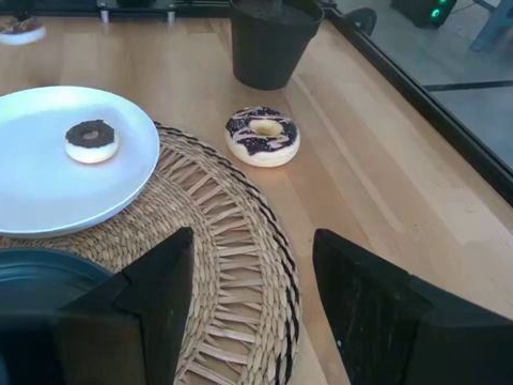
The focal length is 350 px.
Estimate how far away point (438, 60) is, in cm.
275.7
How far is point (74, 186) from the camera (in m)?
0.320
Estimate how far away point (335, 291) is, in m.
0.090
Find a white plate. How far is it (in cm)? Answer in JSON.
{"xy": [9, 185], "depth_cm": 31.2}
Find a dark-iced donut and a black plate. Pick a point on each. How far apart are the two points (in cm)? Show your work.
Dark-iced donut: at (92, 140), depth: about 33.2 cm
Black plate: at (12, 279), depth: about 23.8 cm
Difference across the image: about 11.2 cm
Depth difference = 33.2 - 23.8 = 9.4 cm
Straight-line distance = sqrt(difference across the image^2 + depth difference^2) = sqrt(11.2^2 + 9.4^2) = 14.6 cm
